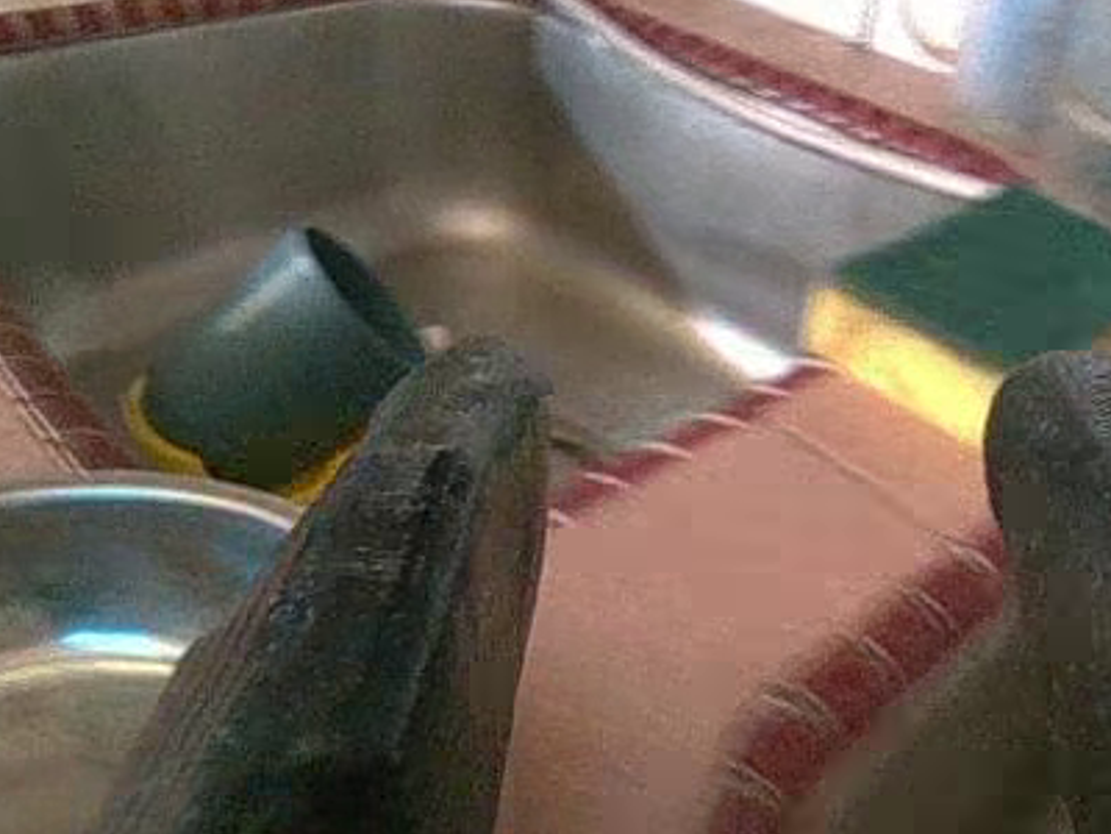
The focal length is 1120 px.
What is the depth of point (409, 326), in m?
0.45
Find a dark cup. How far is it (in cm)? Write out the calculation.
Pixel: (268, 385)
Endpoints: (198, 455), (375, 278)
Apparent span = sqrt((375 - 198)**2 + (455 - 278)**2) = 250 px
Physical span ~ 9.4 cm
Distance = focal length * physical span / apparent span = 1120 * 9.4 / 250 = 42.1 cm
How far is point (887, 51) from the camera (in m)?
0.55
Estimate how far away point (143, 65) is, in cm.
53.0
